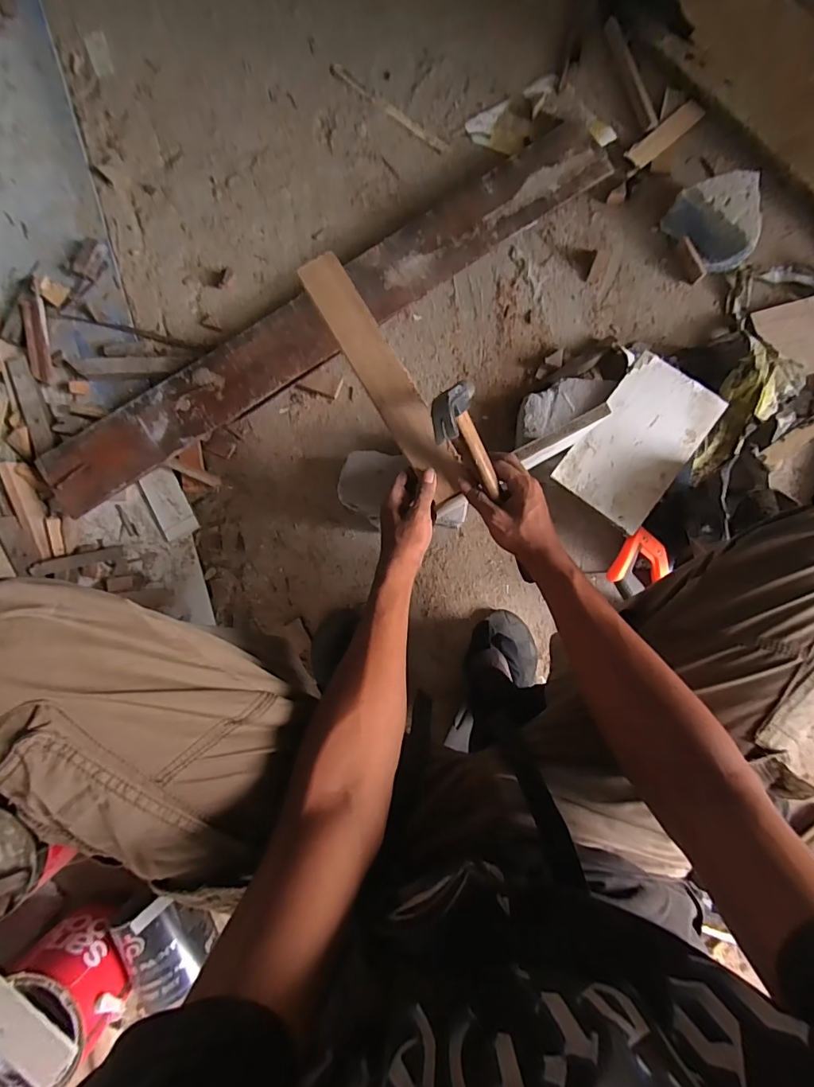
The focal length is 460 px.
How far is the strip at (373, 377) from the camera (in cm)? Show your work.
Edge pixels: (313, 260), (453, 494)
True span ≈ 32.8 cm
Apparent span = √((453 - 313)² + (494 - 260)²) = 273 px
Depth = focal length · true span / apparent span = 460 · 32.8 / 273 = 55.3 cm
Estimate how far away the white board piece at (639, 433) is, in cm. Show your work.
Edge pixels: (689, 377), (591, 507)
True span ≈ 24.5 cm
Apparent span = √((689 - 591)² + (507 - 377)²) = 163 px
Depth = focal length · true span / apparent span = 460 · 24.5 / 163 = 69.1 cm
